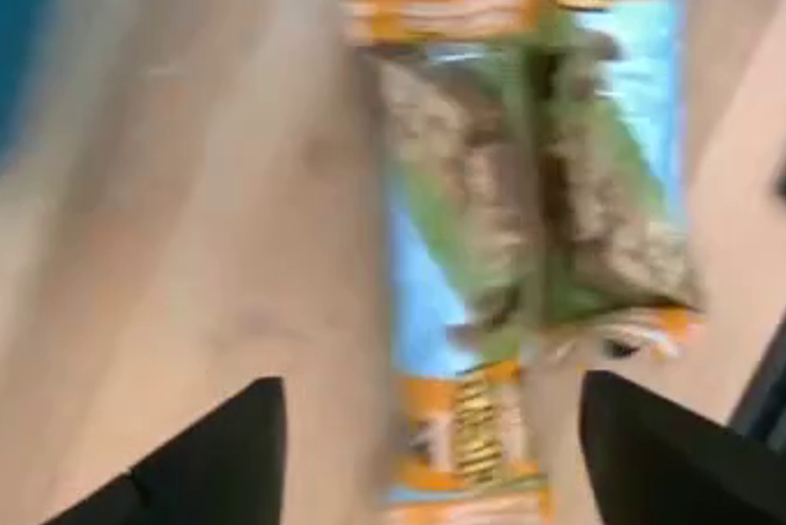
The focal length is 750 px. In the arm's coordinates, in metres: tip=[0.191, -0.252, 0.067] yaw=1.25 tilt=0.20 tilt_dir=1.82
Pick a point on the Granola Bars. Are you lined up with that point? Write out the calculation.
Granola Bars: pixel (505, 239)
Spot straight below the gripper: (346, 266)
Error right in the image ≈ 0.036 m
Error up in the image ≈ 0.008 m
Image right, in the arm's axes = (cos(yaw), sin(yaw)) = (cos(1.25), sin(1.25)) = (0.315, 0.949)
Image up, in the arm's axes = (-sin(yaw), cos(yaw)) = (-0.949, 0.315)
Move = error right * image right + error up * image up = 0.036 * (0.315, 0.949) + 0.008 * (-0.949, 0.315) = (0.004, 0.037) m
Goal = tip + move = (0.191, -0.252) + (0.004, 0.037) = (0.195, -0.215) m
Distance to move = sqrt(0.004^2 + 0.037^2) = 0.037 m
Lined up (within 0.02 m)? 0.037 >= 0.02, so no
